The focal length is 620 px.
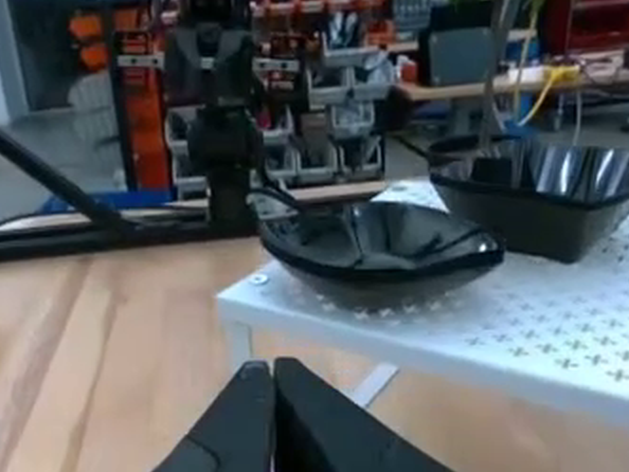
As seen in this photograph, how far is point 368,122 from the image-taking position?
2.457 metres

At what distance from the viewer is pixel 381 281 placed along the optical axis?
10.17 inches

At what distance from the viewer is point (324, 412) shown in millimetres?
80

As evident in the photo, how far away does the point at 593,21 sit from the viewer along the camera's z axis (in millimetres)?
3894

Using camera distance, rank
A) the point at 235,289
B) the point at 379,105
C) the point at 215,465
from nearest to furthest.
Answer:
1. the point at 215,465
2. the point at 235,289
3. the point at 379,105

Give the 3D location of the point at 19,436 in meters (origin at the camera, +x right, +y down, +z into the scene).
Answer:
(-0.212, 0.145, 0.402)

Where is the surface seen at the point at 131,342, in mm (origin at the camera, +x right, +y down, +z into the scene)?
(-167, 97, 532)

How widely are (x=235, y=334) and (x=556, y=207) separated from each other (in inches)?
6.38

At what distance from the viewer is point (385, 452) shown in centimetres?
7.0

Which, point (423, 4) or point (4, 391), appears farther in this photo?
point (423, 4)

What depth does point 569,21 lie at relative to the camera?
148.23 inches

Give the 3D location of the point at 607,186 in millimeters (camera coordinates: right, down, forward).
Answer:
(149, -25, 350)

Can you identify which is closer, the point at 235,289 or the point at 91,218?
the point at 235,289

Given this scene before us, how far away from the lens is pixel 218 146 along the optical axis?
716 mm

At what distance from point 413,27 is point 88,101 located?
139.5 cm

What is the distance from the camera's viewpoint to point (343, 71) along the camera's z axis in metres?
2.340

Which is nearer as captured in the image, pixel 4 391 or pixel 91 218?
pixel 4 391

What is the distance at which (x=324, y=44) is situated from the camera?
2271mm

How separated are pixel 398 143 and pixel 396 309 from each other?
2530mm

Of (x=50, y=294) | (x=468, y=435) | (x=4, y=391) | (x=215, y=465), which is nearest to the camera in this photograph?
(x=215, y=465)

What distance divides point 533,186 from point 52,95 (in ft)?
15.903

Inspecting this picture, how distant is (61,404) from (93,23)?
2.363m

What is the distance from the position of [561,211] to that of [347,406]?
9.86 inches
